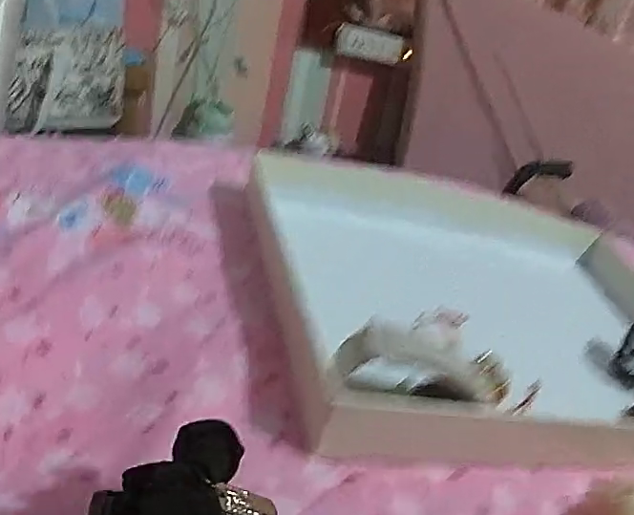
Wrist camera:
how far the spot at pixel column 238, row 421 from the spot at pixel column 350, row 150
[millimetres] 1170
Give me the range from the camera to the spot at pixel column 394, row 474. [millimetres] 229
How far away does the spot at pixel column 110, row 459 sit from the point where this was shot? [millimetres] 189
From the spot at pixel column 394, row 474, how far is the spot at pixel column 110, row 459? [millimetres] 114
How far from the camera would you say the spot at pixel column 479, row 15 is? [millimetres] 1196
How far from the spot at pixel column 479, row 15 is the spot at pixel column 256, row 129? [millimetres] 569
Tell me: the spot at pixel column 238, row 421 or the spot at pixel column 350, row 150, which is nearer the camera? spot at pixel column 238, row 421
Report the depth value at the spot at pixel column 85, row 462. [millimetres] 184
